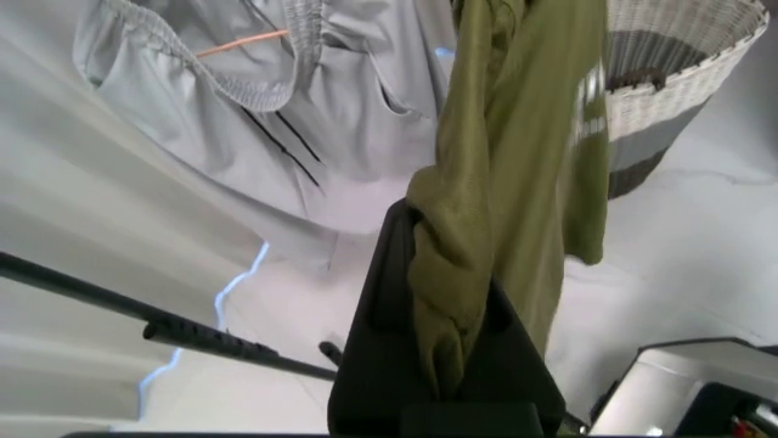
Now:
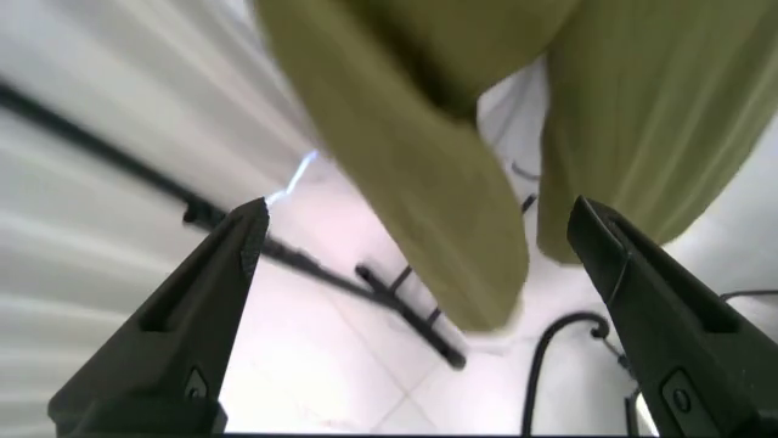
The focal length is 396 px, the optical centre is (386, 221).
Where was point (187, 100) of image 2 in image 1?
[149, 199]
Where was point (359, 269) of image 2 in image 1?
[322, 347]
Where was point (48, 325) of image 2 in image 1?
out of view
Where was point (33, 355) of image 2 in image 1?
out of view
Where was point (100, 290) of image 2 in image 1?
[54, 393]
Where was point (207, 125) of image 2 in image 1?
[169, 220]
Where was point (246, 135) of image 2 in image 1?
[207, 225]
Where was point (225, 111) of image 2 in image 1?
[186, 205]
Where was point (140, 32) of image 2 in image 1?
[104, 144]
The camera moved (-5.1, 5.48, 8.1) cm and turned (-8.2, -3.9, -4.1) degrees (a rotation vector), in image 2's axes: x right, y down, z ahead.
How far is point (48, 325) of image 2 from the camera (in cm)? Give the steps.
Match in image 1: out of view, so can't triangulate
Depth by eye: about 109.0 cm
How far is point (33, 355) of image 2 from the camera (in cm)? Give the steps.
Match in image 1: out of view, so can't triangulate
Depth by eye: about 109.9 cm
